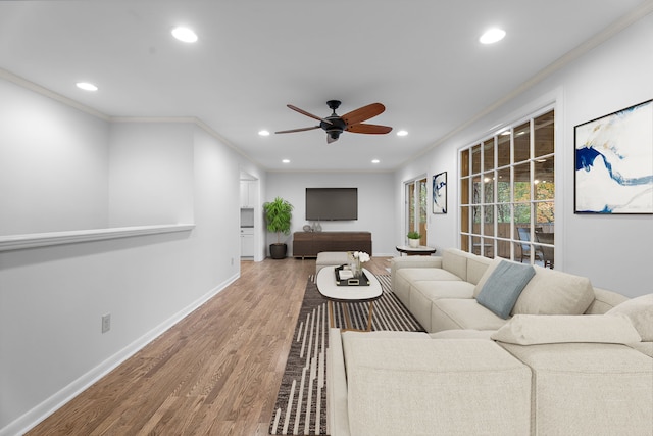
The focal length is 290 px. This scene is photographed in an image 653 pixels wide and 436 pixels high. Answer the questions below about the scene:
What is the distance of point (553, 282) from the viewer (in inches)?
78.5

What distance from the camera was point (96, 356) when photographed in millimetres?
2217

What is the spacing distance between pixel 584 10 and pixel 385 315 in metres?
3.04

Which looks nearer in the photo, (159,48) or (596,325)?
(596,325)

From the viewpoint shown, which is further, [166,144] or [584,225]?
[166,144]

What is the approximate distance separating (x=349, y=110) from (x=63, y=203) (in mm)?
3241

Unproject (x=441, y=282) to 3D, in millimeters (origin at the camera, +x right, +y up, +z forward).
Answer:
(1256, -703, 3172)

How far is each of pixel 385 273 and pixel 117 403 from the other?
15.6ft

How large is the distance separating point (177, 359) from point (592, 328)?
273 centimetres

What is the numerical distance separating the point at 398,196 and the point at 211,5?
6.61 meters

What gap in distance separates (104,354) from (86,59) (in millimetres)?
2333

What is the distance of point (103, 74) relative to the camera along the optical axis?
8.25ft

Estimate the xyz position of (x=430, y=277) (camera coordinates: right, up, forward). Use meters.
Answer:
(1.24, -0.71, 3.46)

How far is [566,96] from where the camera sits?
233 centimetres

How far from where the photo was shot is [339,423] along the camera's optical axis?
0.84 metres

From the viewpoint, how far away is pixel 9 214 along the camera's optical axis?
2.54m

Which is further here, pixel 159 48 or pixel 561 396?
pixel 159 48

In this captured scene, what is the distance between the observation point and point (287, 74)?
255cm

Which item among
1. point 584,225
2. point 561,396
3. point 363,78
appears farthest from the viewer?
point 363,78

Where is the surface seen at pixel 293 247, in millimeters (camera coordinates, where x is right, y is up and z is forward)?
(-875, -781, 7652)

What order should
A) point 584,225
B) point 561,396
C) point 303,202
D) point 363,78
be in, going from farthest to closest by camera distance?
point 303,202, point 363,78, point 584,225, point 561,396

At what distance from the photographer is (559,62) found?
2.35 meters

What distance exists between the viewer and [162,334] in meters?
2.96
